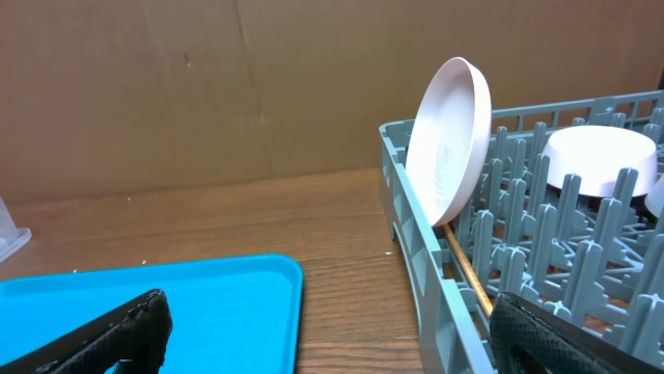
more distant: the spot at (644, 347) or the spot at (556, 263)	the spot at (556, 263)
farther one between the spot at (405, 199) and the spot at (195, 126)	the spot at (195, 126)
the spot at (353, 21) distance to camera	0.526 m
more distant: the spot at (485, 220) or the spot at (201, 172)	the spot at (201, 172)
